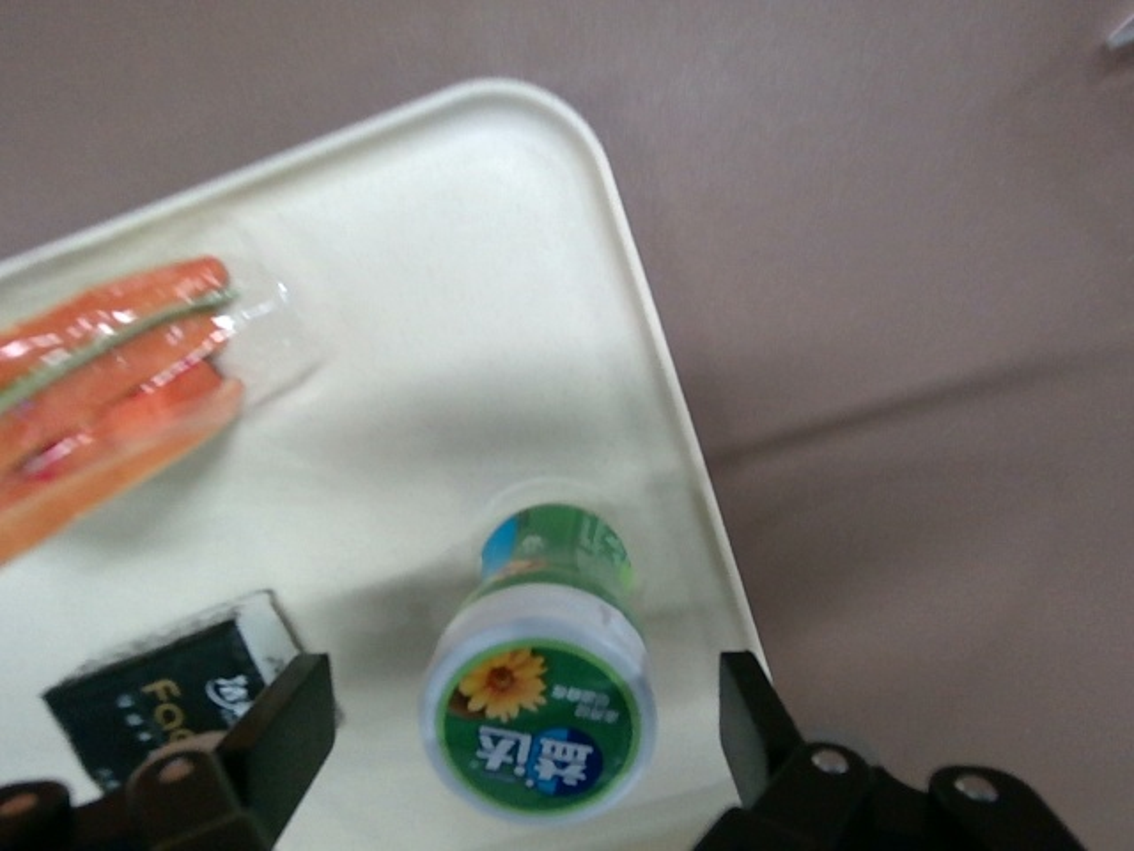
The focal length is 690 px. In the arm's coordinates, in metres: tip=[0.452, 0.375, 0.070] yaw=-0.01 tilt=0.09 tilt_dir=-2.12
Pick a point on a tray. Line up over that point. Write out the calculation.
Tray: at (461, 320)
Going straight down, the gripper lands at: (532, 661)
Offset right in the picture ≈ -0.028 m
Offset up in the picture ≈ 0.074 m
Picture right, in the arm's axes = (cos(yaw), sin(yaw)) = (cos(-0.01), sin(-0.01)) = (1.000, -0.010)
Picture up, in the arm's axes = (-sin(yaw), cos(yaw)) = (0.010, 1.000)
Move = offset right × picture right + offset up × picture up = -0.028 × (1.000, -0.010) + 0.074 × (0.010, 1.000) = (-0.027, 0.074) m
Goal = tip + move = (0.452, 0.375) + (-0.027, 0.074) = (0.425, 0.449) m
Distance to move = √((-0.027)² + 0.074²) = 0.079 m
Lined up before moving (within 0.02 m)? 0.079 ≥ 0.02, so no
